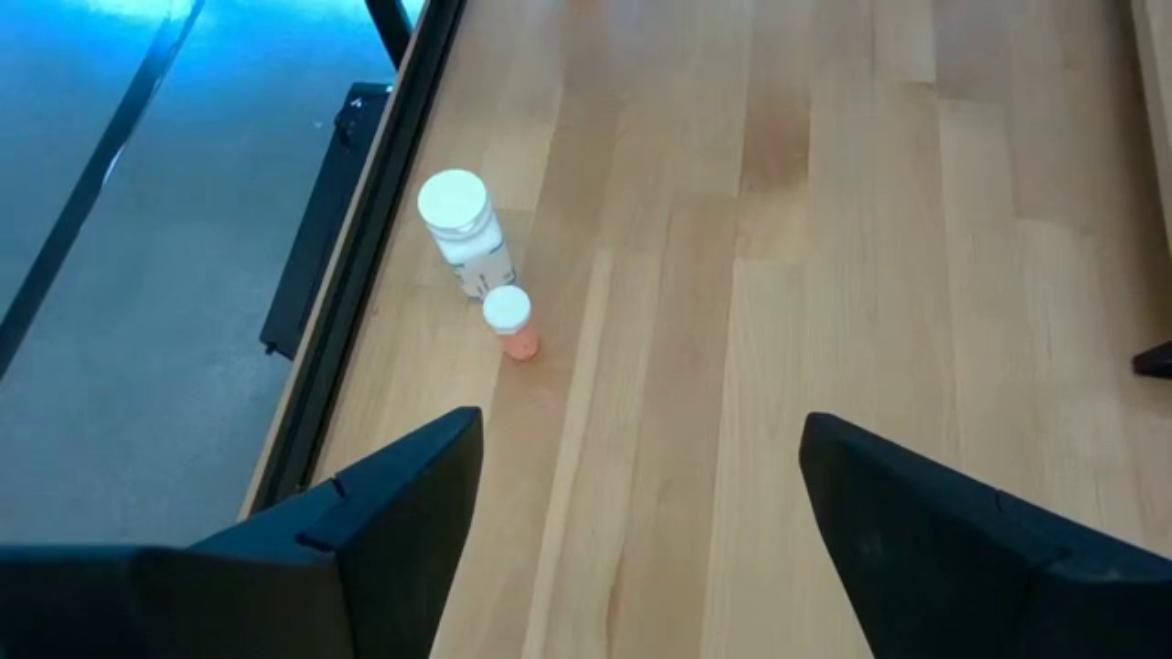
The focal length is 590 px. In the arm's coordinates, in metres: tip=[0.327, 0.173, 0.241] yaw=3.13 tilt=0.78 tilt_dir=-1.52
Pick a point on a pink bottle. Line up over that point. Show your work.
Pink bottle: at (506, 301)
Spot straight below the gripper: (638, 550)
Offset right in the picture ≈ -0.069 m
Offset up in the picture ≈ 0.125 m
Picture right, in the arm's axes = (cos(yaw), sin(yaw)) = (cos(3.13), sin(3.13)) = (-1.000, 0.012)
Picture up, in the arm's axes = (-sin(yaw), cos(yaw)) = (-0.012, -1.000)
Move = offset right · picture right + offset up · picture up = -0.069 · (-1.000, 0.012) + 0.125 · (-0.012, -1.000) = (0.068, -0.126) m
Target = tip + move = (0.327, 0.173) + (0.068, -0.126) = (0.395, 0.047) m
Length of the move = √(0.068² + (-0.126)²) = 0.143 m
Lined up to begin with (within 0.02 m)? 0.143 ≥ 0.02, so no
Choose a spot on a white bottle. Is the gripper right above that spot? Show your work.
White bottle: at (458, 213)
Spot straight below the gripper: (638, 550)
Offset right in the picture ≈ -0.094 m
Offset up in the picture ≈ 0.169 m
Picture right, in the arm's axes = (cos(yaw), sin(yaw)) = (cos(3.13), sin(3.13)) = (-1.000, 0.012)
Picture up, in the arm's axes = (-sin(yaw), cos(yaw)) = (-0.012, -1.000)
Move = offset right · picture right + offset up · picture up = -0.094 · (-1.000, 0.012) + 0.169 · (-0.012, -1.000) = (0.092, -0.170) m
Target = tip + move = (0.327, 0.173) + (0.092, -0.170) = (0.419, 0.003) m
Length of the move = √(0.092² + (-0.170)²) = 0.193 m
Lined up (within 0.02 m)? 0.193 ≥ 0.02, so no
